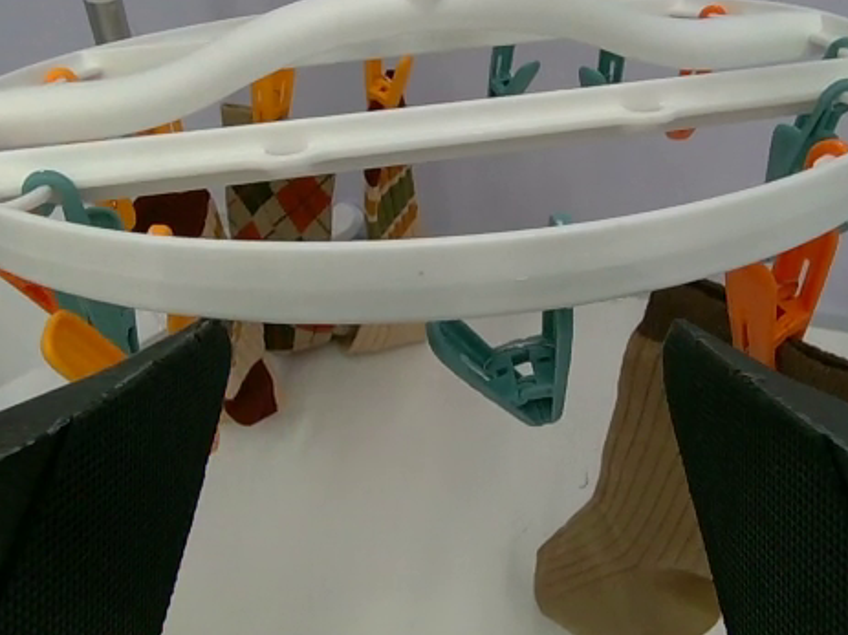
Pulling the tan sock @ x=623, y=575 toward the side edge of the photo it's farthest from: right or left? left
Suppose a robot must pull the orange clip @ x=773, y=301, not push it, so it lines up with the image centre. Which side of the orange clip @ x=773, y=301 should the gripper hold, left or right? left
